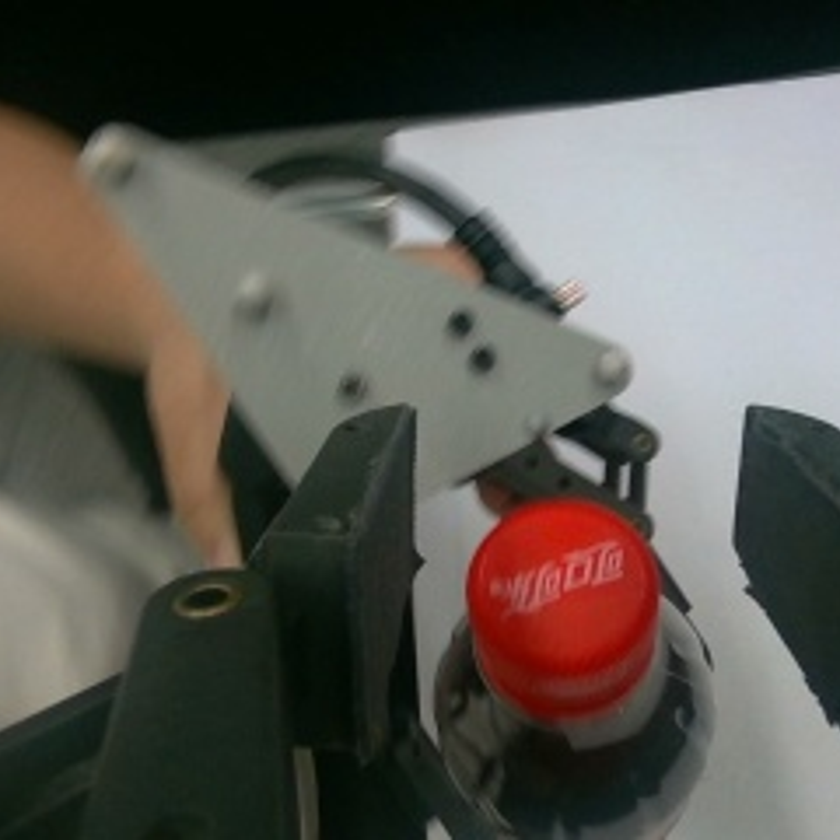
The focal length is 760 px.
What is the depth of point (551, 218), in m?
0.447
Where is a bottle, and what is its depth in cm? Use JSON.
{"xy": [575, 673], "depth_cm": 12.1}
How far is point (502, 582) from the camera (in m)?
0.130
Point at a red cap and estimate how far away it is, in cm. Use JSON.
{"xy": [565, 579], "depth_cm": 12.8}
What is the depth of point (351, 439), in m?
0.094
